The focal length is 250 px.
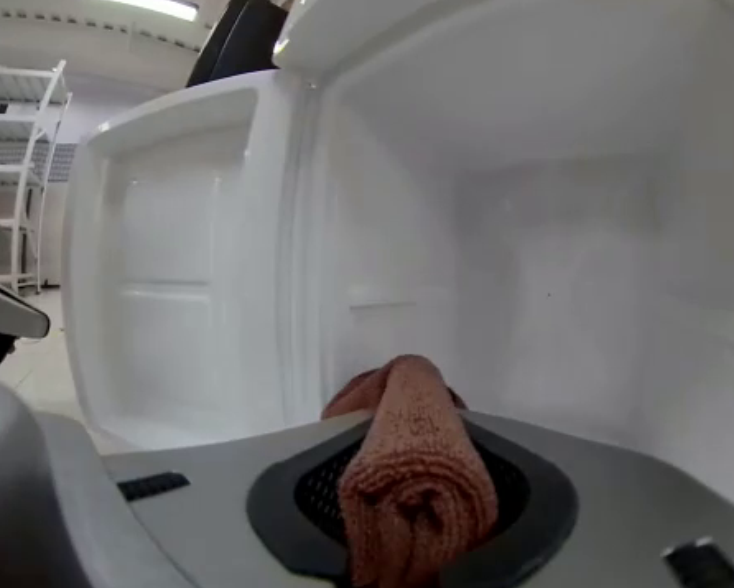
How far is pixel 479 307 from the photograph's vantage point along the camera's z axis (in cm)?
24.6

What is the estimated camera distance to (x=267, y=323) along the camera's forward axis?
0.155m

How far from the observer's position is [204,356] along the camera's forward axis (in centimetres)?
20.5

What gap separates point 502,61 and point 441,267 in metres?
0.192

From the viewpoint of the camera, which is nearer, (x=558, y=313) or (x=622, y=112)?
(x=622, y=112)

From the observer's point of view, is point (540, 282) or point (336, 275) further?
point (540, 282)

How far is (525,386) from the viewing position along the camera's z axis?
212 mm

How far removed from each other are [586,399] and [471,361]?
0.125 metres

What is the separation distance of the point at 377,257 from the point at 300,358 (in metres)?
0.094

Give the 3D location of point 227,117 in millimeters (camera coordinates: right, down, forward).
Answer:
(-128, -148, 180)

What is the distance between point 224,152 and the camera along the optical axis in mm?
190

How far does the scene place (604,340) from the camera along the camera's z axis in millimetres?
157

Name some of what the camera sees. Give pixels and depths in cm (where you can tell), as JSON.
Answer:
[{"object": "cabinet", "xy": [596, 234], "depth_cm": 15.8}, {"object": "rolled reddish cloth", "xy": [407, 473]}]

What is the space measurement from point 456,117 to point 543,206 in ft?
0.396

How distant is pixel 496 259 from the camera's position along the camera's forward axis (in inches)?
9.04

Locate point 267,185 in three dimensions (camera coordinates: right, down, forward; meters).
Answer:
(-0.066, -0.068, 0.150)

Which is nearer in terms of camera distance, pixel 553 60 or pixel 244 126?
pixel 553 60

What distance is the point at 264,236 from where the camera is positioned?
15.2 centimetres
